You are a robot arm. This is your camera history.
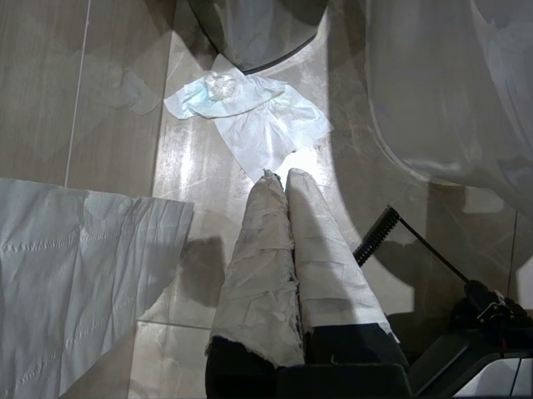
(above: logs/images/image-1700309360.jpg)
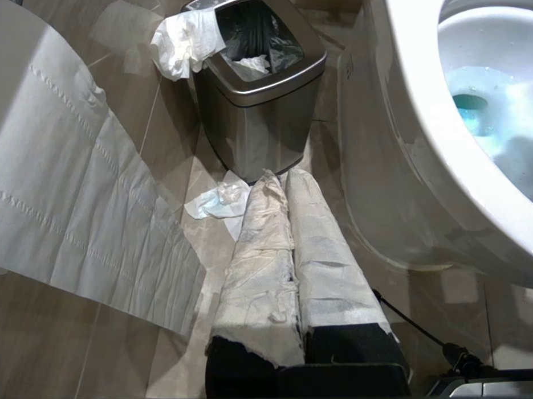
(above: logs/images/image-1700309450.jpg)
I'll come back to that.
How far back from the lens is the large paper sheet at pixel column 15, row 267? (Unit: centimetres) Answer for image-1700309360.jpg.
13.5 cm.
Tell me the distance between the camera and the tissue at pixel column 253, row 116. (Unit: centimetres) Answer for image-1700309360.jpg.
64.0 cm.
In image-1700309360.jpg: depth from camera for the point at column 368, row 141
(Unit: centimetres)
65.9 cm.
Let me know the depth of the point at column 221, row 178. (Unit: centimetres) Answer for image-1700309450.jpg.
84.7 cm.
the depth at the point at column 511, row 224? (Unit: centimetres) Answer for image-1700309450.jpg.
34.2 cm.
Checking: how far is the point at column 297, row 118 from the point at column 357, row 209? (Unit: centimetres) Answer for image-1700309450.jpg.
24.3 cm.
